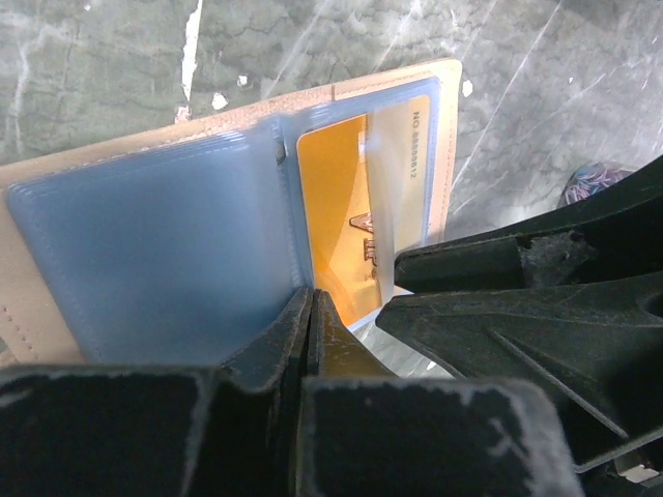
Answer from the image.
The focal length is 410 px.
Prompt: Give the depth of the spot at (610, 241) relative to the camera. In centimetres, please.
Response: ~13.4 cm

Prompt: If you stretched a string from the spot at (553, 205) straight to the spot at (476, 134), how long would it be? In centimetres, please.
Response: ~12.7 cm

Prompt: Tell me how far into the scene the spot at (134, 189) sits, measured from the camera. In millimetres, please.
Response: ~98 mm

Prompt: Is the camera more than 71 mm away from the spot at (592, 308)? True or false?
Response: true

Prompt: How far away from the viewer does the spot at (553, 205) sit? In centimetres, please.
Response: ~27.7 cm

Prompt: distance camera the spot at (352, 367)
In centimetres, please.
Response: ~7.7 cm

